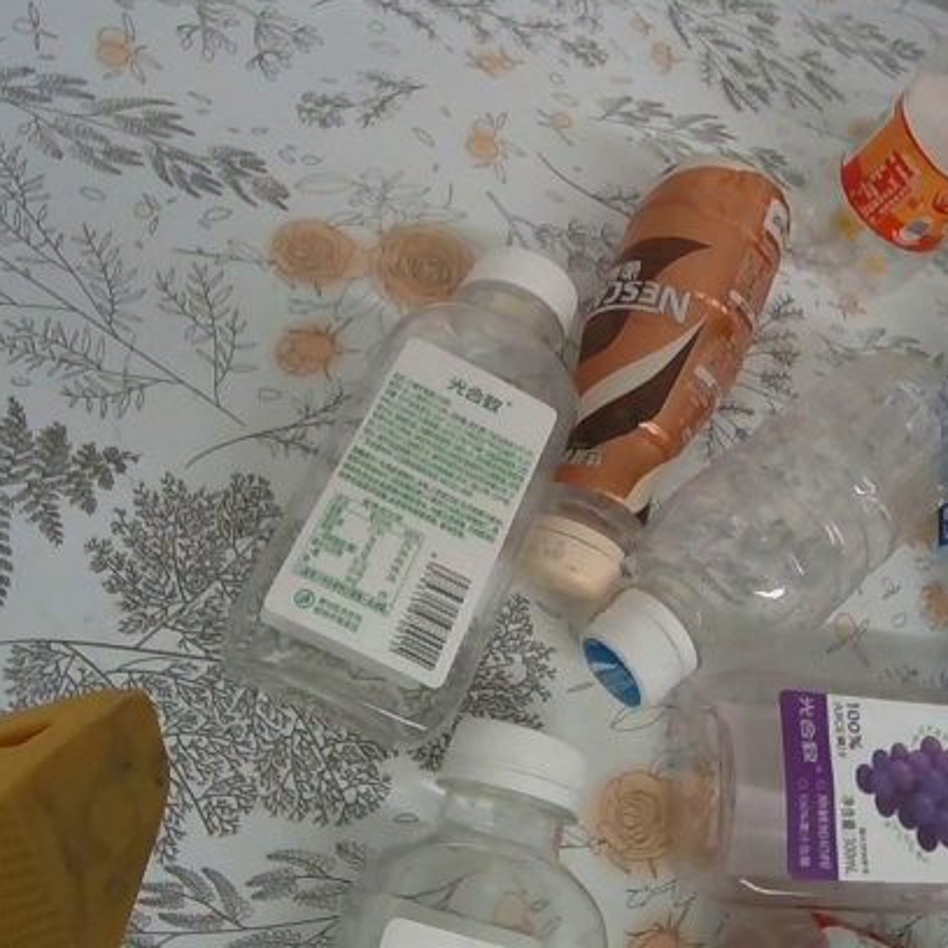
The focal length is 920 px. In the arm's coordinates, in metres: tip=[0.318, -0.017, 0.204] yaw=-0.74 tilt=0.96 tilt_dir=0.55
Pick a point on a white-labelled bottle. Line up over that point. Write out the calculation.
White-labelled bottle: pixel (371, 597)
Spot straight below the gripper: (344, 807)
Error right in the image ≈ -0.004 m
Error up in the image ≈ 0.050 m
Image right, in the arm's axes = (cos(yaw), sin(yaw)) = (cos(-0.74), sin(-0.74)) = (0.738, -0.674)
Image up, in the arm's axes = (-sin(yaw), cos(yaw)) = (0.674, 0.738)
Move = error right × image right + error up × image up = -0.004 × (0.738, -0.674) + 0.050 × (0.674, 0.738) = (0.031, 0.040) m
Target = tip + move = (0.318, -0.017) + (0.031, 0.040) = (0.349, 0.023) m
Length of the move = √(0.031² + 0.040²) = 0.051 m
Lined up before the move (within 0.02 m)? 0.051 ≥ 0.02, so no
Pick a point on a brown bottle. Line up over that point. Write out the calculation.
Brown bottle: pixel (676, 308)
Spot straight below the gripper: (344, 807)
Error right in the image ≈ 0.087 m
Error up in the image ≈ 0.151 m
Image right, in the arm's axes = (cos(yaw), sin(yaw)) = (cos(-0.74), sin(-0.74)) = (0.738, -0.674)
Image up, in the arm's axes = (-sin(yaw), cos(yaw)) = (0.674, 0.738)
Move = error right × image right + error up × image up = 0.087 × (0.738, -0.674) + 0.151 × (0.674, 0.738) = (0.166, 0.053) m
Target = tip + move = (0.318, -0.017) + (0.166, 0.053) = (0.484, 0.036) m
Length of the move = √(0.166² + 0.053²) = 0.174 m
Lined up before the move (within 0.02 m)? 0.174 ≥ 0.02, so no
